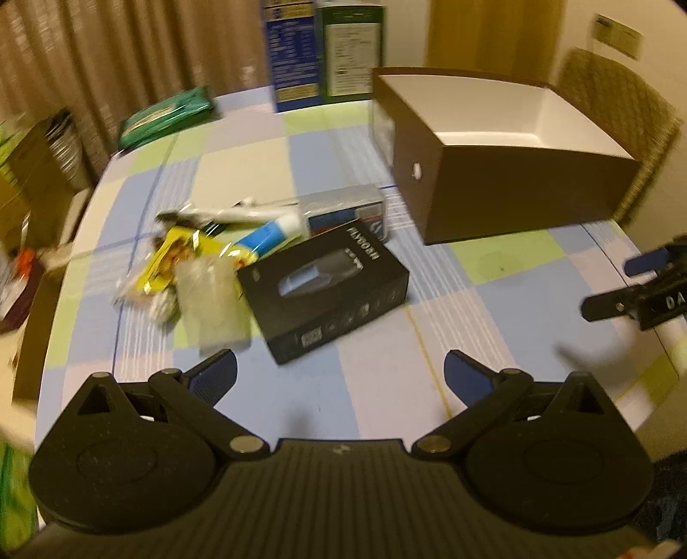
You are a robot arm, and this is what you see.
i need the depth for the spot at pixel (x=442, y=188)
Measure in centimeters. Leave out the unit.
27.0
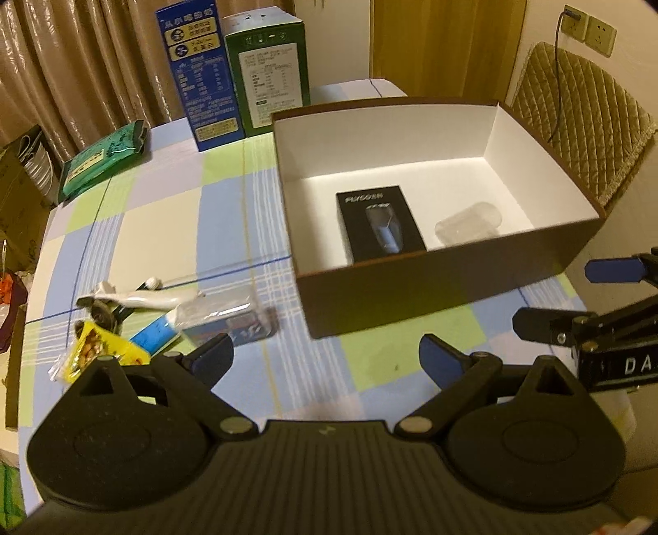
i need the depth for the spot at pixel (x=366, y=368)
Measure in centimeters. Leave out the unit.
27.9
